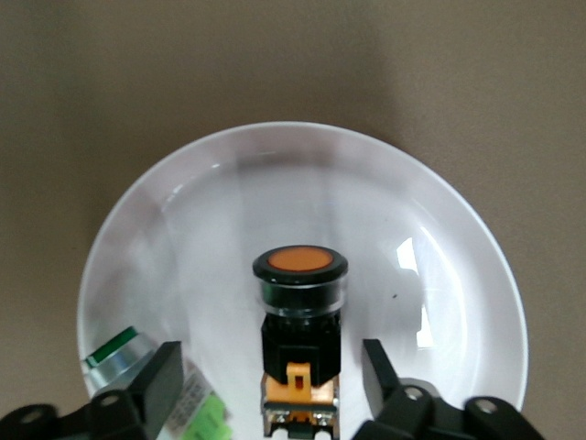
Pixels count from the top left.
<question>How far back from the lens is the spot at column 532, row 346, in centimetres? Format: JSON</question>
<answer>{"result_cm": 14.8}</answer>
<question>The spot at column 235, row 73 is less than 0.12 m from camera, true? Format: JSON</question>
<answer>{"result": false}</answer>
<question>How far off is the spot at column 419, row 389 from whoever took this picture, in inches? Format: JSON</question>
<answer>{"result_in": 4.2}</answer>
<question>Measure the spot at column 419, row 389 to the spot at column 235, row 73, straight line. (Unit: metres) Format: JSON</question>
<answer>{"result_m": 0.138}</answer>
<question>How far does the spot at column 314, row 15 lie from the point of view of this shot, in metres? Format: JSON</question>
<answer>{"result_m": 0.145}</answer>
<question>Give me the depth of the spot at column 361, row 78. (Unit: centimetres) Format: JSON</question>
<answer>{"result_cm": 14.5}</answer>
